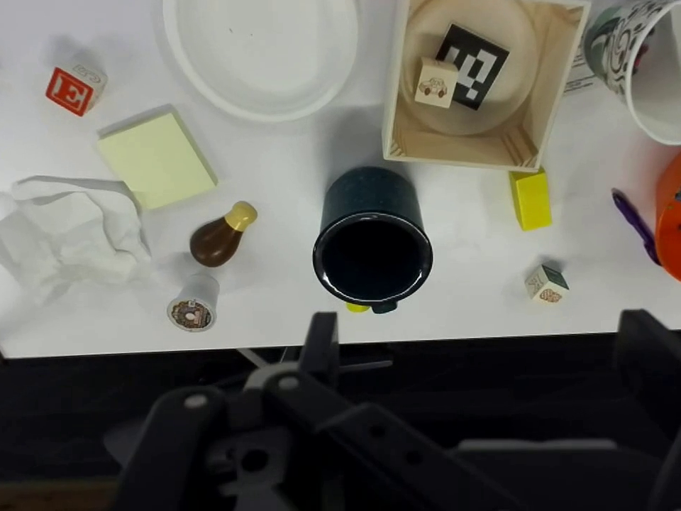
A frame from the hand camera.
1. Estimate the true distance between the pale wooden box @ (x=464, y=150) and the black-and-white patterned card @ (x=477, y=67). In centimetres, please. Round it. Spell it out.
Seven centimetres
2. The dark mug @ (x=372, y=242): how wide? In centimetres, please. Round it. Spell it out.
Ten centimetres
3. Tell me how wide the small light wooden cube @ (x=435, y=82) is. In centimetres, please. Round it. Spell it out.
Three centimetres
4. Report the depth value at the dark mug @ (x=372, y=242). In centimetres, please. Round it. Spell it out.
Fifty centimetres
